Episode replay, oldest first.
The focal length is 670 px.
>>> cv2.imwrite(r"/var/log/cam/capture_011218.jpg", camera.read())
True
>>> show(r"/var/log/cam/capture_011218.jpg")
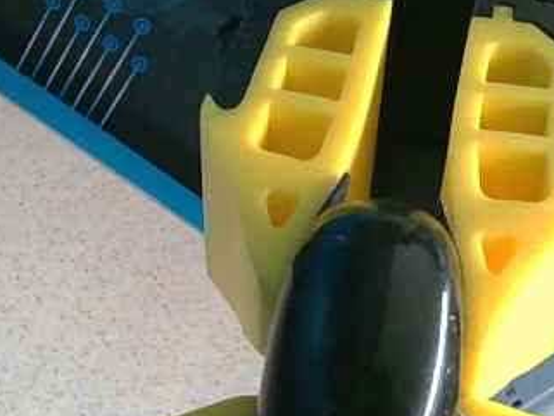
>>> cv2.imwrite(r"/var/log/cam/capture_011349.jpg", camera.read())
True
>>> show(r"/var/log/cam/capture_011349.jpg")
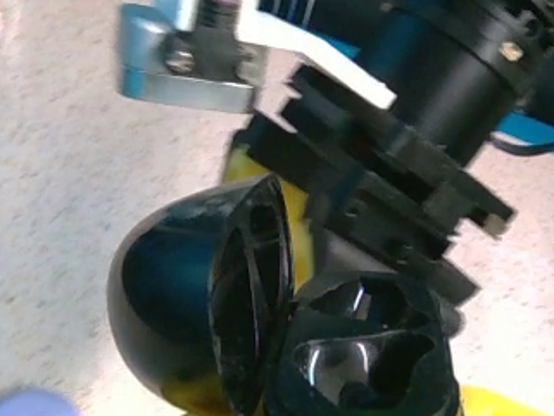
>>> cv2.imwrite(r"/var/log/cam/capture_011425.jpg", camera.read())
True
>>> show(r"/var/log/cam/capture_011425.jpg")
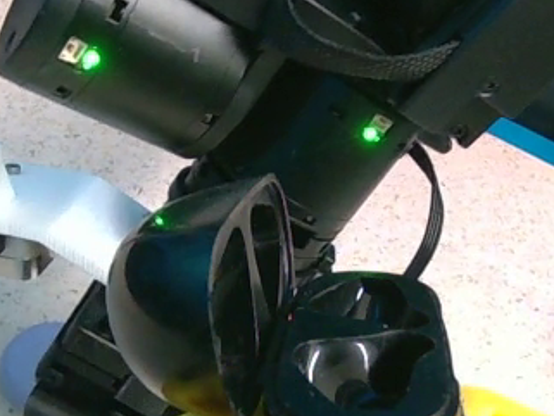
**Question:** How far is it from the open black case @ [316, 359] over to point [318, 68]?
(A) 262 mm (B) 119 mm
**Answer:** B

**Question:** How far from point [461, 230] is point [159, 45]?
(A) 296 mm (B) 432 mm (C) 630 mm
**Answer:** B

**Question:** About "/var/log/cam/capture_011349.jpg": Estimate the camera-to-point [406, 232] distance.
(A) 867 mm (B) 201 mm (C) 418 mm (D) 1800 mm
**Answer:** B

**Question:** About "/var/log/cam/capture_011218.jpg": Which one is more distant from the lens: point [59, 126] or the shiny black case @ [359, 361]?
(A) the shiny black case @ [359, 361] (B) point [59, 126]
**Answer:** B

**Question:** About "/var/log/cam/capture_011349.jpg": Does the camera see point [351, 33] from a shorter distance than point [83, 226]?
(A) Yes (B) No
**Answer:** B

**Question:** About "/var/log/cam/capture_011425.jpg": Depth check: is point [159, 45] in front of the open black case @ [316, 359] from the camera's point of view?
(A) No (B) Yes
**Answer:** A

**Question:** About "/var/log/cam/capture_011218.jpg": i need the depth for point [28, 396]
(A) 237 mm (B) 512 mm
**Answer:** B

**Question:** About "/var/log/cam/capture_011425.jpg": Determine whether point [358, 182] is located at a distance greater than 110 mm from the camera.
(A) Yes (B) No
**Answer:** A

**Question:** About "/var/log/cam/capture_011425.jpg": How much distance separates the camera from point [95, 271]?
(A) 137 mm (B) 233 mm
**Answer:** B

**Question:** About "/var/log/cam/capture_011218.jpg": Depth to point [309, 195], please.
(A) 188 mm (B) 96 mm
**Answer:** B

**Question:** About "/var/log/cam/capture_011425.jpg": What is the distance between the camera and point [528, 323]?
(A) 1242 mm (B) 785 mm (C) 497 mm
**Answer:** C

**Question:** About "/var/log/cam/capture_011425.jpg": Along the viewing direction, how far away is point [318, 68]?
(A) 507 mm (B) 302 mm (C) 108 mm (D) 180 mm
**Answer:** D

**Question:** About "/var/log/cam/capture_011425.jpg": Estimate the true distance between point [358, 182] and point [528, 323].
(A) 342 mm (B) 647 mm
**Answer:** A

